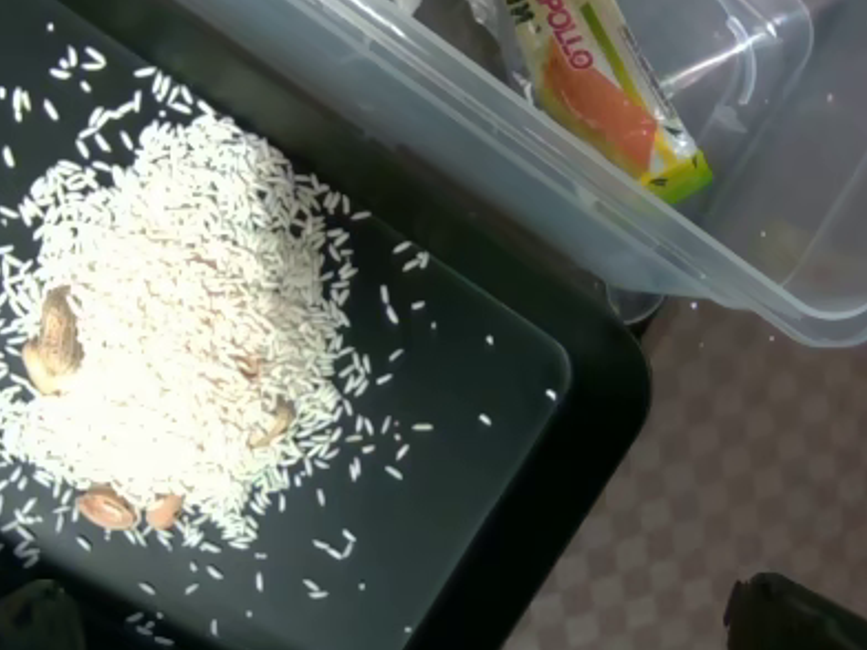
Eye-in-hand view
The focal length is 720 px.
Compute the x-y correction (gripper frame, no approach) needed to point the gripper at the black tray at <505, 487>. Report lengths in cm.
4.0 cm to the right / 8.7 cm down
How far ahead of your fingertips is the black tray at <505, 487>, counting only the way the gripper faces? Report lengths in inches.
5.9 in
